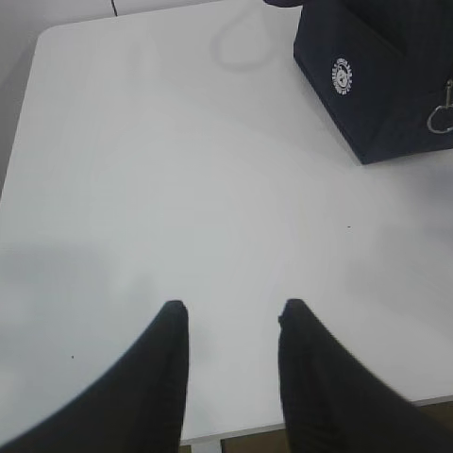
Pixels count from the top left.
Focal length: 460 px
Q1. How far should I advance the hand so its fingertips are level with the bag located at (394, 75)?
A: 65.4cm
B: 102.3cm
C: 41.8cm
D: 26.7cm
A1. D

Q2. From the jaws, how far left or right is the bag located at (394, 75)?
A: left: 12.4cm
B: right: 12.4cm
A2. B

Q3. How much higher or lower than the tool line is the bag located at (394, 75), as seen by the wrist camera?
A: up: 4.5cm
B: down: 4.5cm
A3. A

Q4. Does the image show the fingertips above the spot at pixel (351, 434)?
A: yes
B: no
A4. A

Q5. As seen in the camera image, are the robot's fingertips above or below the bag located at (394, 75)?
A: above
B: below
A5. B

